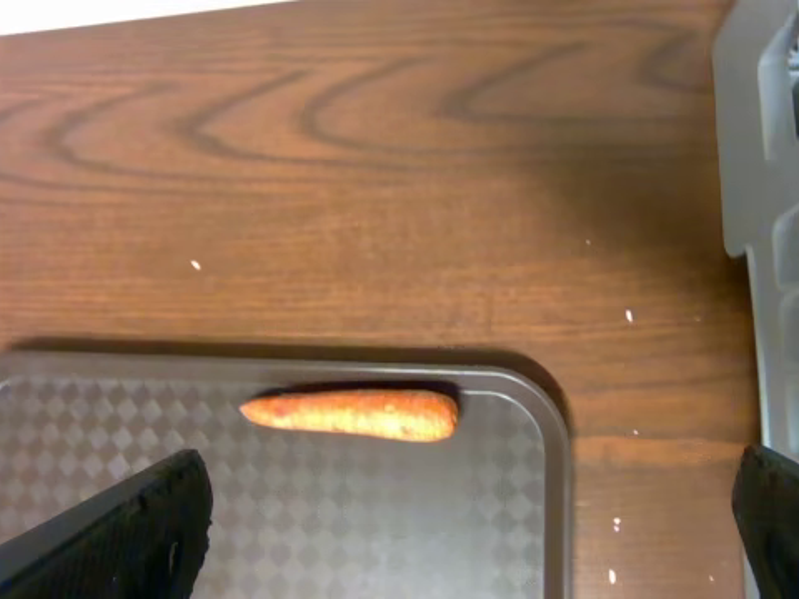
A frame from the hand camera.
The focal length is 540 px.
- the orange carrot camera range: 30.6 cm
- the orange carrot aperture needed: 2.4 cm
